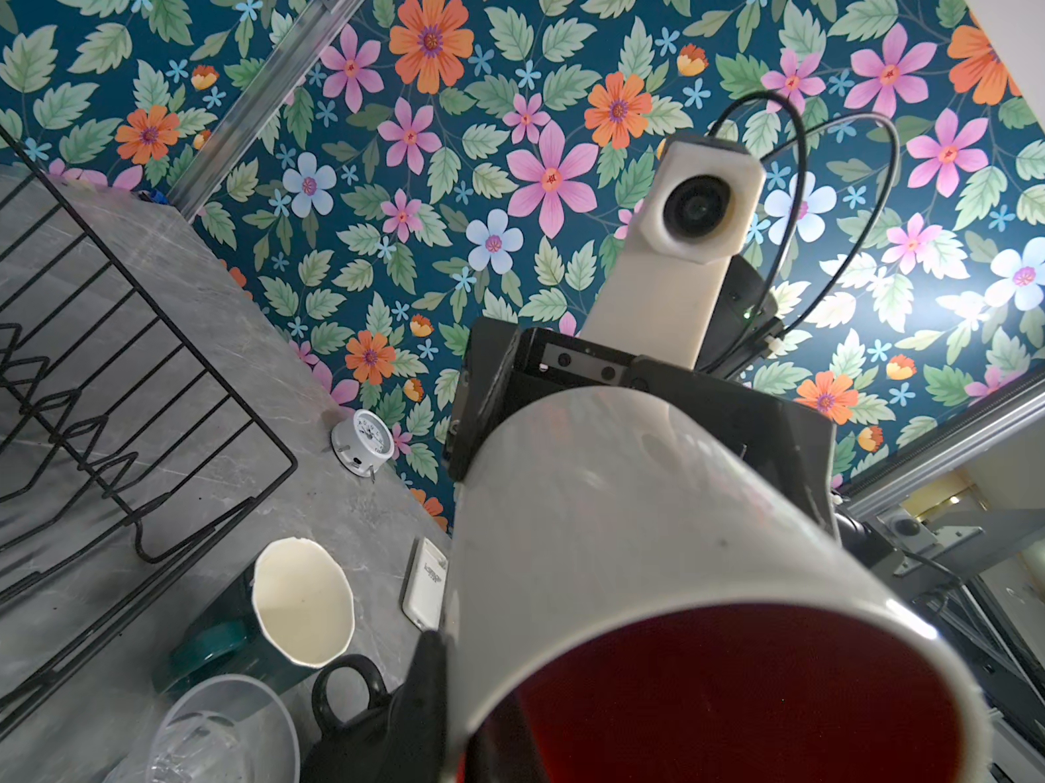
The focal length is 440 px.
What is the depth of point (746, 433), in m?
0.176
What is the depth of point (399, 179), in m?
0.680
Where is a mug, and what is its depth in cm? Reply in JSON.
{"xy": [274, 627], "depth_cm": 27.4}
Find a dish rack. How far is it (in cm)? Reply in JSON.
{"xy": [49, 335], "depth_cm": 38.8}
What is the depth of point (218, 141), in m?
0.673
